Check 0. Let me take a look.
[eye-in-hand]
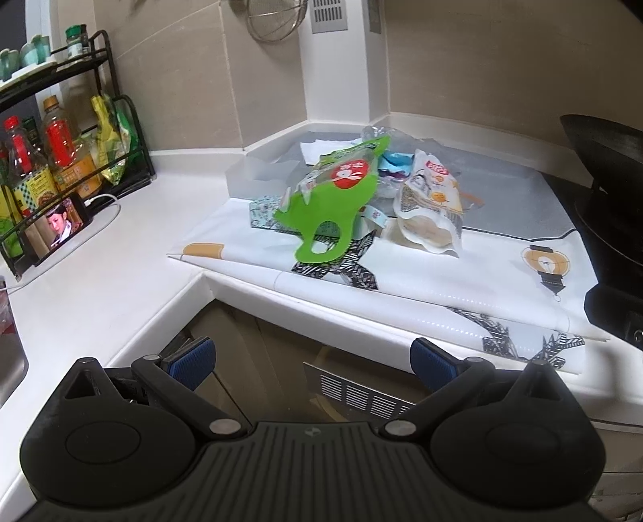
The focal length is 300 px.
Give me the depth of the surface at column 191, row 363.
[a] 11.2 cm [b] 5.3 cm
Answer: a
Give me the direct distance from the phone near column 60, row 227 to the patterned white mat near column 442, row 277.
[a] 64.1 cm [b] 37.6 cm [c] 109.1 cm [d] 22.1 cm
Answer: a
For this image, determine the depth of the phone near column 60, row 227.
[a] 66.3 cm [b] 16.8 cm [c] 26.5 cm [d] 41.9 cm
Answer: d
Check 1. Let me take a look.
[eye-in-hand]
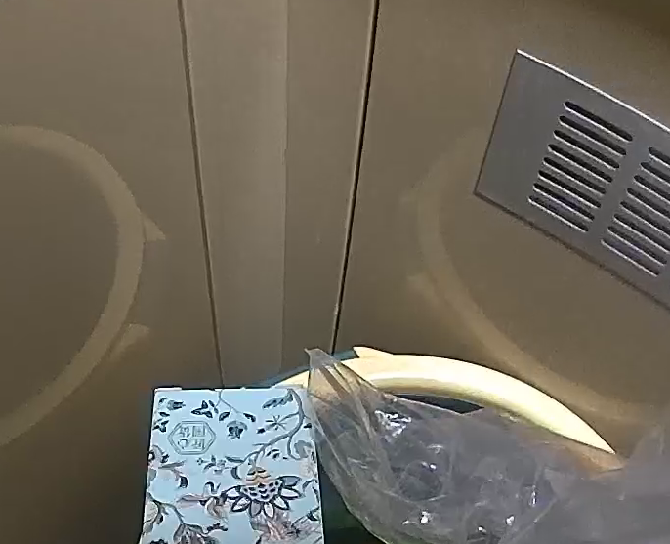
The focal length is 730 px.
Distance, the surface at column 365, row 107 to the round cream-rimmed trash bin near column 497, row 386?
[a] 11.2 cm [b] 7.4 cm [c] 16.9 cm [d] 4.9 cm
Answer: c
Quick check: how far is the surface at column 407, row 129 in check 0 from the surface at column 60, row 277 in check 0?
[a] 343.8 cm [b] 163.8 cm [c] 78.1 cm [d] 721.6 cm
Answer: c
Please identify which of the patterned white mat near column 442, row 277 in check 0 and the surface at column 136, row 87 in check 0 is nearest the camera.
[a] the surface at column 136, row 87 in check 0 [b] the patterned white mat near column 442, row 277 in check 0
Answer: b
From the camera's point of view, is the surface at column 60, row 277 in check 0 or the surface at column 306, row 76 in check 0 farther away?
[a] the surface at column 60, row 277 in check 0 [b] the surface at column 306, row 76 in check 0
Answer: b
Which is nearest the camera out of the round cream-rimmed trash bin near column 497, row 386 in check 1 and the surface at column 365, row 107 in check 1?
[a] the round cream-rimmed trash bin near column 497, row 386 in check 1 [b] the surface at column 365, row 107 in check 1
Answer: b
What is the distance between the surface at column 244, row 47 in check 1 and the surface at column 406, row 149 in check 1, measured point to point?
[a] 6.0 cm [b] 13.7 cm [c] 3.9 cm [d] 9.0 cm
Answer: d
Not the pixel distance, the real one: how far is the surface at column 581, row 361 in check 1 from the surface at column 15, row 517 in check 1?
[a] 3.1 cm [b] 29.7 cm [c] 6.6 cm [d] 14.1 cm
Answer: b
